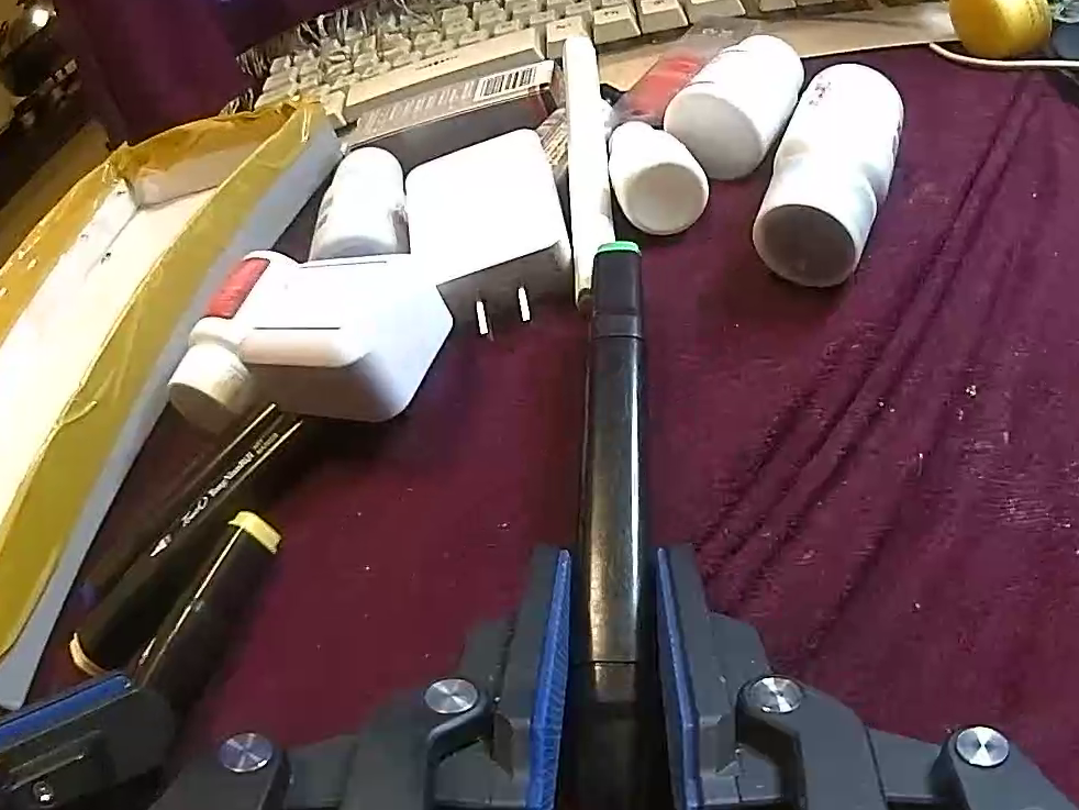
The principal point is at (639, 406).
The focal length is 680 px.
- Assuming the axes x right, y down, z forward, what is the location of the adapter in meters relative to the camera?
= (-0.035, -0.049, 0.187)
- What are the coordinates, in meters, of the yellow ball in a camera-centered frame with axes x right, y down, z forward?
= (0.166, -0.161, 0.221)
